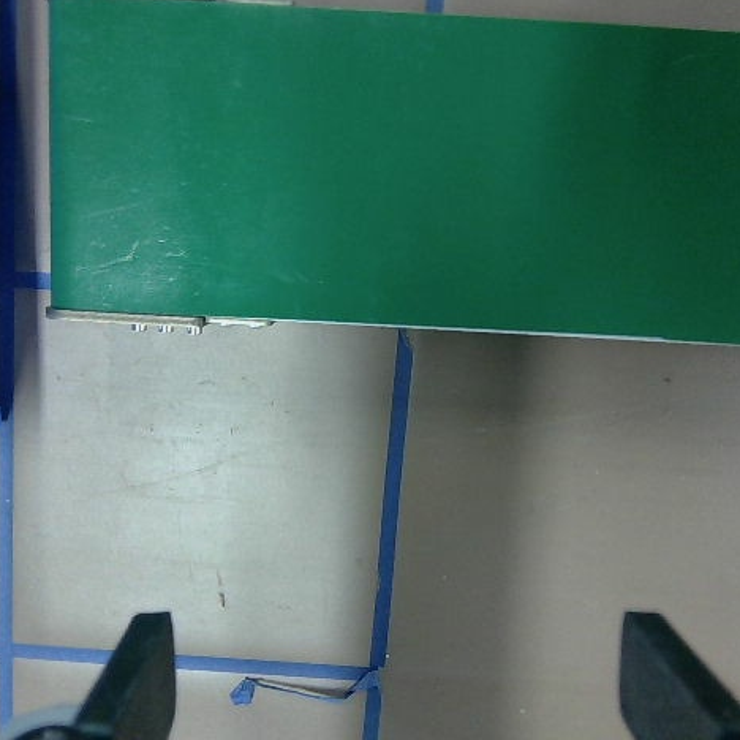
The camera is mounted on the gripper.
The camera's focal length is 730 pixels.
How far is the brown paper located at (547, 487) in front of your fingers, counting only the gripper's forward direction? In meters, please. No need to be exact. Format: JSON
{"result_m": 0.29}
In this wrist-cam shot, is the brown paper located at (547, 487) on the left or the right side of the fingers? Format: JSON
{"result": "right"}
